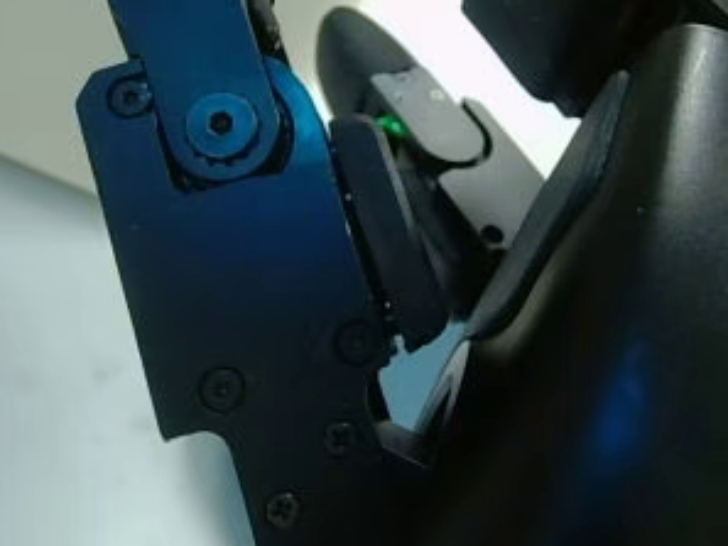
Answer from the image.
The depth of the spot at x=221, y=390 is 7.2 cm.
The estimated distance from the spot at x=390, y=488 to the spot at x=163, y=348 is 2.5 cm.
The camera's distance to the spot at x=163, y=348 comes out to 7.2 cm.
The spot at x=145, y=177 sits 7.3 cm from the camera.
